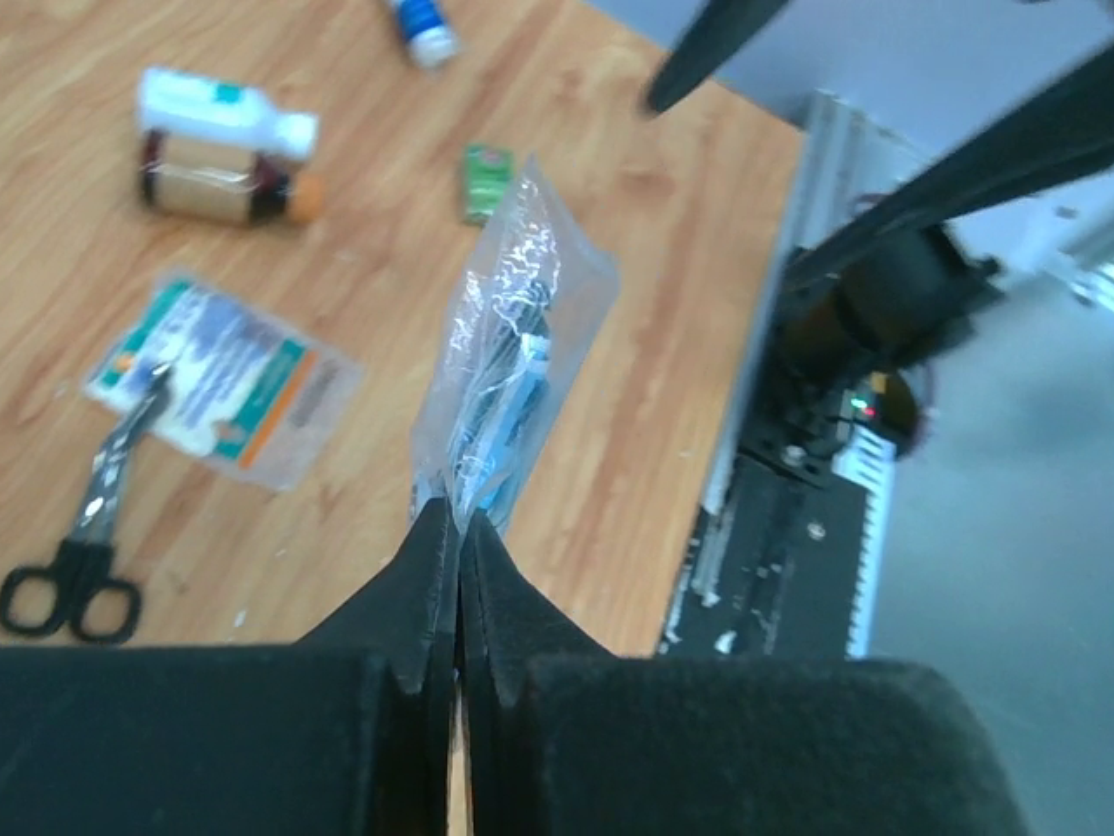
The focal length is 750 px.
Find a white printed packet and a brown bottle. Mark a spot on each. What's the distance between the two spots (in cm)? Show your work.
White printed packet: pixel (265, 384), depth ≈ 41.8 cm
Brown bottle: pixel (214, 182), depth ≈ 41.9 cm
Gap across the image ≈ 11.7 cm
Depth gap = 41.9 − 41.8 = 0.1 cm
Straight-line distance = √(gap across the image² + depth gap²) = √(11.7² + 0.1²) = 11.7 cm
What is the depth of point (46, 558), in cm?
35.4
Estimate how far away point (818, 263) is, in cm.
16.1
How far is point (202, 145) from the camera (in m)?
0.421
